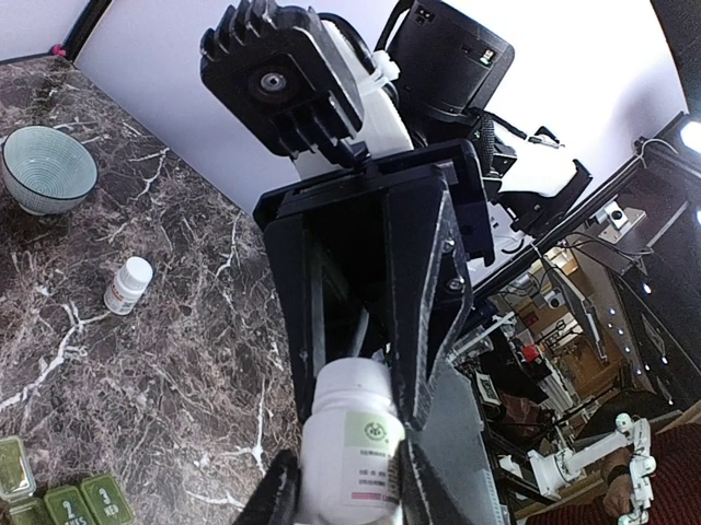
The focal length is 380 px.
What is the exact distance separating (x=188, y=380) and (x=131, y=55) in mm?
610

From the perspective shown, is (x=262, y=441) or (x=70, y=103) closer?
(x=262, y=441)

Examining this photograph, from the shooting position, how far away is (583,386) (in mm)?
3754

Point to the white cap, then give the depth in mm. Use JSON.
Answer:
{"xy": [351, 383], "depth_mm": 100}

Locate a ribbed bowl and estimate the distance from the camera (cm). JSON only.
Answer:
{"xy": [47, 168], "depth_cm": 31.7}

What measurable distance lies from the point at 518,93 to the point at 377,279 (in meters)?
0.64

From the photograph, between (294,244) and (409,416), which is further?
(294,244)

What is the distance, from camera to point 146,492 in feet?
0.78

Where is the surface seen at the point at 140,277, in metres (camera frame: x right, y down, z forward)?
(-0.183, 0.012, 0.310)

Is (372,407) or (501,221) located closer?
(372,407)

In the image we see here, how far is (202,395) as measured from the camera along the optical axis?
350 mm

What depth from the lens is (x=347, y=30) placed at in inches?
4.32

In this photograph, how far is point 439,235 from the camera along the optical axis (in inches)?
4.70

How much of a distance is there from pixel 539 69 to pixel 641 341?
457.3 centimetres

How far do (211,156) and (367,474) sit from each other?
703mm

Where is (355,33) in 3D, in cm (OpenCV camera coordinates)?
(0.5, -7.9, 11.2)

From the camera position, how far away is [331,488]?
75mm

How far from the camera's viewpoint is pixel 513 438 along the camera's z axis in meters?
2.82

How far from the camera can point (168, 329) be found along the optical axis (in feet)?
1.21
